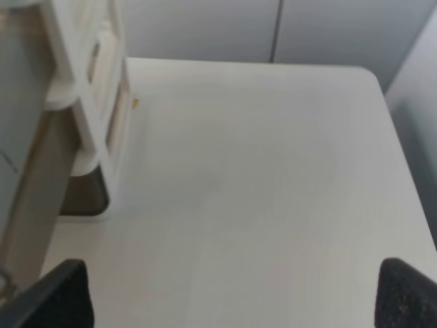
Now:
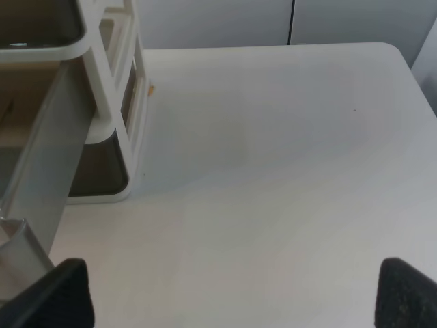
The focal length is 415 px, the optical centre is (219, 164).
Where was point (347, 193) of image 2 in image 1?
[312, 223]
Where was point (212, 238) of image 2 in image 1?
[185, 262]
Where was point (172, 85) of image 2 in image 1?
[156, 99]
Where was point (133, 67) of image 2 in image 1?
[118, 84]
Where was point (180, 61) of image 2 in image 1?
[165, 73]
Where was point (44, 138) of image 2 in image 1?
[33, 190]
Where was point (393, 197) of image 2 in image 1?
[353, 229]
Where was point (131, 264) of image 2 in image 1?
[109, 285]
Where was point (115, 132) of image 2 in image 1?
[98, 164]
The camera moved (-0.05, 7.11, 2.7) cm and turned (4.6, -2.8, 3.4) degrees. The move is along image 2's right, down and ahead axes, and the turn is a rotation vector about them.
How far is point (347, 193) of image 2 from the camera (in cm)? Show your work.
Match in image 1: (312, 223)
Lens distortion: small
Without the rotation = (312, 223) rotated by (-4.6, 2.8, -3.4) degrees = (340, 252)
Shift in y = 252 - 193 = 59 px
Pixels from centre = 252 - 164 = 88 px
Depth = (focal length * move down - pixels from centre * move ahead) / shift = (415 * 7.11 - 88 * 2.7) / 59 = (2950.65 - 237.6) / 59 = 2713.05 / 59 = 46.0 cm
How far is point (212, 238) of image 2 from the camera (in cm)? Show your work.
Match in image 1: (185, 262)
Lens distortion: small
Without the rotation = (185, 262) rotated by (-4.6, 2.8, -3.4) degrees = (212, 299)
Shift in y = 299 - 238 = 61 px
Pixels from centre = 299 - 164 = 135 px
Depth = (focal length * move down - pixels from centre * move ahead) / shift = (415 * 7.11 - 135 * 2.7) / 61 = (2950.65 - 364.5) / 61 = 2586.15 / 61 = 42.4 cm
